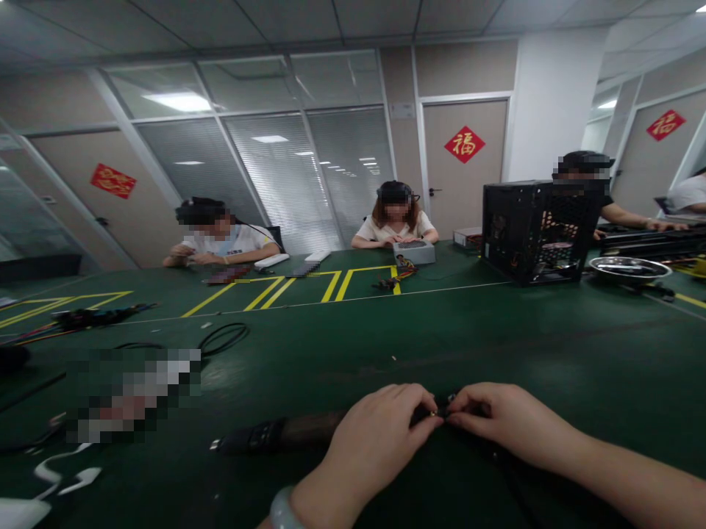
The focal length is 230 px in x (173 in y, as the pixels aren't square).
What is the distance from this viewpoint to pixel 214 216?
1.393m

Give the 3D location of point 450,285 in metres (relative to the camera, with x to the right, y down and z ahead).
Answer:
(0.300, 0.084, 0.652)

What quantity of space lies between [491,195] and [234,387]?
856 millimetres

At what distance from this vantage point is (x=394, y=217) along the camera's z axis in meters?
1.243

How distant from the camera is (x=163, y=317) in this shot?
80.4cm

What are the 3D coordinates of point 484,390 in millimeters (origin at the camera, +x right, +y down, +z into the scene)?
(158, 204, 250)

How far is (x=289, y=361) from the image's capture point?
46.6 centimetres

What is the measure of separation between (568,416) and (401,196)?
46.16 inches

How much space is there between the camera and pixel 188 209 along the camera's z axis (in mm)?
1330

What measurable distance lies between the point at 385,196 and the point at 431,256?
562 mm

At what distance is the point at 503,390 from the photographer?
23.5 cm

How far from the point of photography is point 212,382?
471 mm

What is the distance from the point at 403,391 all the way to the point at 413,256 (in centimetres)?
62.3

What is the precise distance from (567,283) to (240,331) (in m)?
0.866

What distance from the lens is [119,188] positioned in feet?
11.178

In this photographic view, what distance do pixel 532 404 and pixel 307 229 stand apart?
4531mm

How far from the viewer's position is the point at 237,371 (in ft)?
1.562

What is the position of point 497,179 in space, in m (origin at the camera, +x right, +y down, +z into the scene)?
(1.731, -1.385, 2.420)
